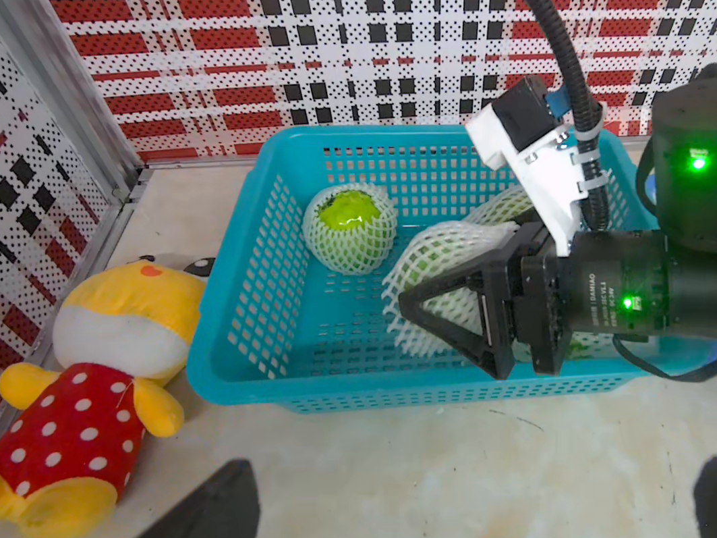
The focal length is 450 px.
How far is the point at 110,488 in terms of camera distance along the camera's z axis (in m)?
0.350

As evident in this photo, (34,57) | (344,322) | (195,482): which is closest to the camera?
(195,482)

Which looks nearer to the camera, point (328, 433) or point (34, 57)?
point (328, 433)

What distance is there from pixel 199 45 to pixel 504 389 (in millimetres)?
473

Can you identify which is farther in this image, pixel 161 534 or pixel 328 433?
pixel 328 433

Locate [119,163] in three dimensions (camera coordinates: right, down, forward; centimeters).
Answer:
(-27.8, -12.5, 63.8)

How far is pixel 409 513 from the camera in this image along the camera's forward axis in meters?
0.345

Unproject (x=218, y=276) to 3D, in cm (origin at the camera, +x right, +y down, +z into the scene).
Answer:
(-9.3, 0.3, 36.4)

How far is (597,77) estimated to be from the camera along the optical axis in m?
0.540

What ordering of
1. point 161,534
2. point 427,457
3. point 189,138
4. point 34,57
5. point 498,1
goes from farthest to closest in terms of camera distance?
point 189,138, point 34,57, point 498,1, point 427,457, point 161,534

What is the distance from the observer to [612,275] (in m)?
0.203

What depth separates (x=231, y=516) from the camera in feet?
0.328

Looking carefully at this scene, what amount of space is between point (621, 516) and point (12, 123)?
63.3 centimetres

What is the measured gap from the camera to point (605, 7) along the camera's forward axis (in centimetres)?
47.2

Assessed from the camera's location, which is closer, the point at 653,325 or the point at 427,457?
the point at 653,325

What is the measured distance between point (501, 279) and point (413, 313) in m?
0.071

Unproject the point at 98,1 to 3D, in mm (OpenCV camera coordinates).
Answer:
(-250, -253, 517)

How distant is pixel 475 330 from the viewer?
0.273 metres

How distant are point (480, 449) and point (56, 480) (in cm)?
27.5

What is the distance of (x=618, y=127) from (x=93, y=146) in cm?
67.8

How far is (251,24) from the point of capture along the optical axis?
52.4 cm

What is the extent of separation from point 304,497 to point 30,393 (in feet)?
0.664

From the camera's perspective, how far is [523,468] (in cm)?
34.5
